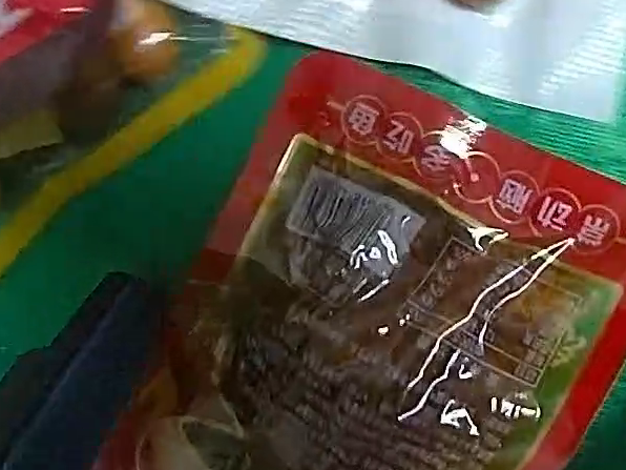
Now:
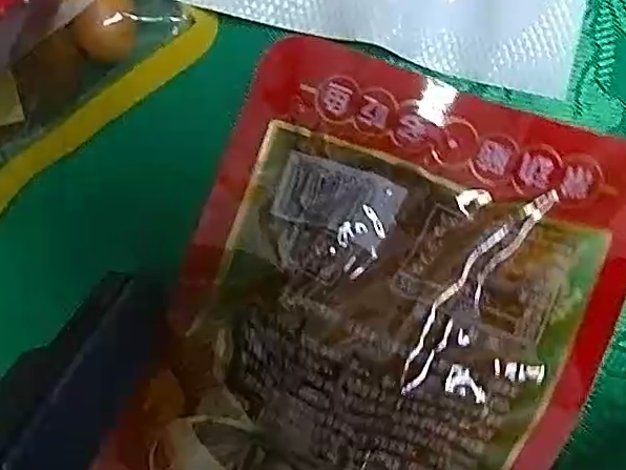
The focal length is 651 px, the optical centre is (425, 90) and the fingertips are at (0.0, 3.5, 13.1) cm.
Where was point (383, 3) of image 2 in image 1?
[432, 25]
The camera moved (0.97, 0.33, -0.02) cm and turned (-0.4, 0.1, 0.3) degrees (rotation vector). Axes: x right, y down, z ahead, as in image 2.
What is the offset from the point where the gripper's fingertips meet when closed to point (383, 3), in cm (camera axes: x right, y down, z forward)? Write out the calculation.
Same point in image 1: (432, 25)
Lens distortion: small
Without the rotation = (432, 25) rotated by (0.4, -0.1, -0.3) degrees = (431, 20)
Parallax in x = 431 − 383 = 48 px
Pixels from centre = 431 − 425 = 6 px
Depth = (focal length × move right − pixels from centre × move ahead) ÷ parallax = (651 × 0.97 − 6 × (-0.02)) ÷ 48 = (631.47 − (-0.12)) ÷ 48 = 631.59 ÷ 48 = 13.2 cm
Right of the camera = (x − centre x) × depth ÷ focal length = (383 − 425) × 13.2 ÷ 651 = -0.9 cm
Down from the camera = (y − centre y) × depth ÷ focal length = (3 − 90) × 13.2 ÷ 651 = -1.8 cm
Offset = (right, down, depth) − fingertips = (-0.9, -1.8, 13.2) − (0.0, 3.5, 13.1) = (-0.9, -5.3, 0.1) cm
Between the fingers? no
